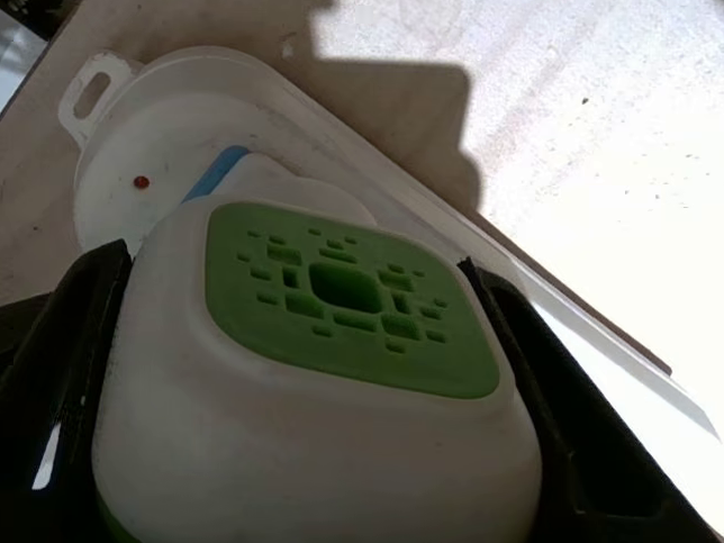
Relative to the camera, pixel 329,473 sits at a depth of 7.3 cm.
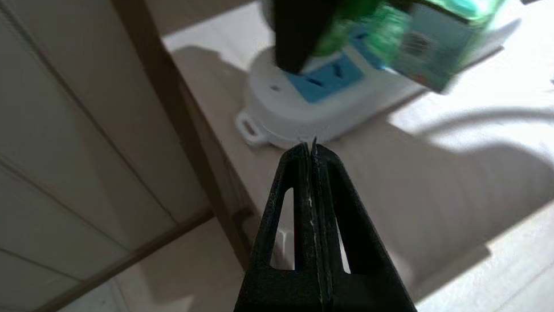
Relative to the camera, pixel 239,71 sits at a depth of 25.9 cm.
